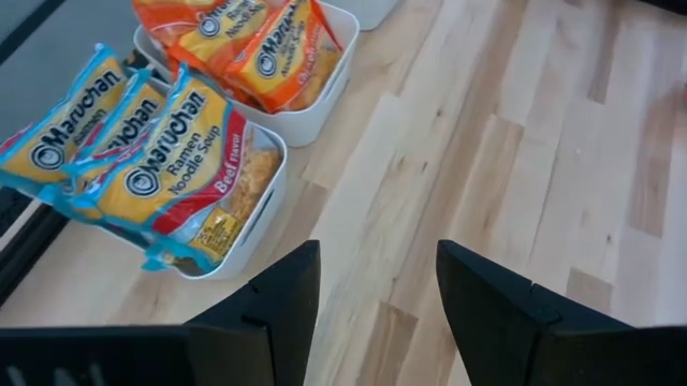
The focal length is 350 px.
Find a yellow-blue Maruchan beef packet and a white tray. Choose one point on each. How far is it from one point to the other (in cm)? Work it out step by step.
Yellow-blue Maruchan beef packet: at (41, 146), depth ~ 26.6 cm
White tray: at (296, 124), depth ~ 34.3 cm
Offset in the image plane ~ 19.0 cm
Depth offset = 34.3 - 26.6 = 7.7 cm
Straight-line distance = sqrt(offset in the image plane**2 + depth offset**2) = sqrt(19.0**2 + 7.7**2) = 20.5 cm
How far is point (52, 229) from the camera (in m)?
0.34
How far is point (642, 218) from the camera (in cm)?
38.6
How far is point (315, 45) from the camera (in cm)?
36.3
